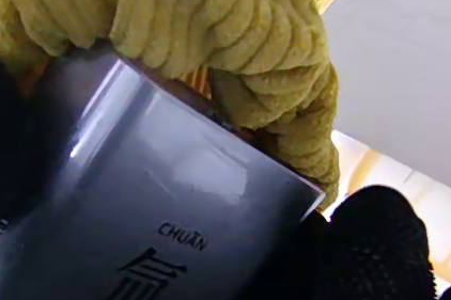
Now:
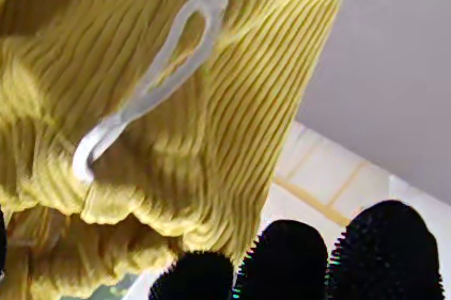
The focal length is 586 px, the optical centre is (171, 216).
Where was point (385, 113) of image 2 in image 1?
out of view
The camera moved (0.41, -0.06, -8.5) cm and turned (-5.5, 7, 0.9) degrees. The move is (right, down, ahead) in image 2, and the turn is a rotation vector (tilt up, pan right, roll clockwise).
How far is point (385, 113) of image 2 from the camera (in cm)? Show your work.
Match in image 1: out of view, so can't triangulate
Depth ≈ 46.8 cm
